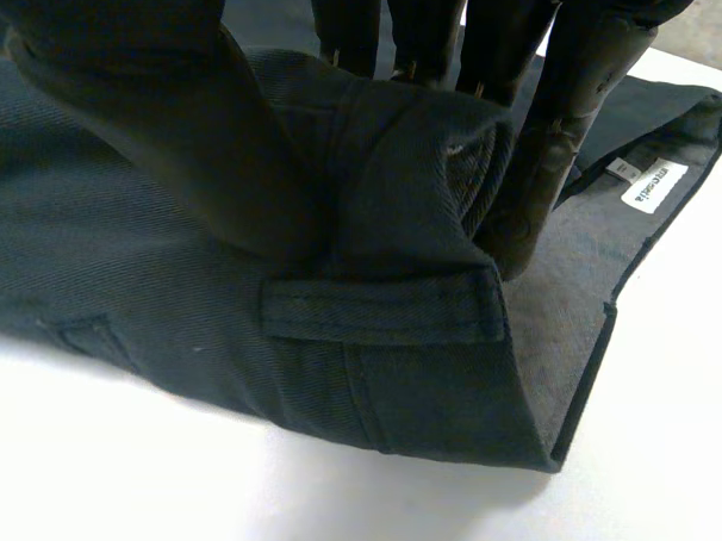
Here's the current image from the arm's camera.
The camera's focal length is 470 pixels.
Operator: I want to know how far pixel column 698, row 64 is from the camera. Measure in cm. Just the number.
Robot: 55.6
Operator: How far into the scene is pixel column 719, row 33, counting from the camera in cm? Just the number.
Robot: 54.3
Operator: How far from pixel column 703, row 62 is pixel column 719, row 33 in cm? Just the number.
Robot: 3.1
